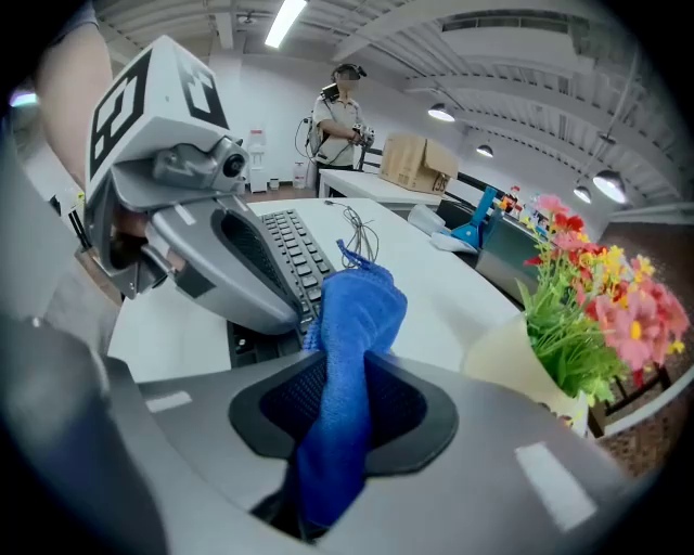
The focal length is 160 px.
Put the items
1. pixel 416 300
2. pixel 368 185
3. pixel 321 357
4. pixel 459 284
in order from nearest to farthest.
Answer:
pixel 321 357 → pixel 416 300 → pixel 459 284 → pixel 368 185

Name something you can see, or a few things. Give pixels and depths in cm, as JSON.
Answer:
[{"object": "cloth", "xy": [358, 315], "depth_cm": 11.2}]

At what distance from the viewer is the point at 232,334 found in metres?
0.121

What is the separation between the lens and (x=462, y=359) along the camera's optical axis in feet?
0.493

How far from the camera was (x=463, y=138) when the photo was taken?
339.5cm

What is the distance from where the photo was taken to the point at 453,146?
142.81 inches

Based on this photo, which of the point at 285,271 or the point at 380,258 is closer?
the point at 285,271

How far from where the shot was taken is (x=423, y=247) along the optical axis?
330 mm

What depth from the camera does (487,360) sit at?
0.413 ft

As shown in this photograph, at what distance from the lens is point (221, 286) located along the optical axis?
0.069 metres

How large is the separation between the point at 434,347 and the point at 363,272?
11.9cm

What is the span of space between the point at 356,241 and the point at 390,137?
961 millimetres

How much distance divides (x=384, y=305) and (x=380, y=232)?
25.4 cm

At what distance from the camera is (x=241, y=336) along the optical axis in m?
0.121

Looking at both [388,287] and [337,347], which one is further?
[388,287]

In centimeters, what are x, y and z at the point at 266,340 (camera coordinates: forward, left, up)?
(12.2, 6.8, -5.7)

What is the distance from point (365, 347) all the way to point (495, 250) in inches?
12.77

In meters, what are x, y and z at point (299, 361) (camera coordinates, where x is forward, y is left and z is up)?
(0.082, 0.027, -0.049)
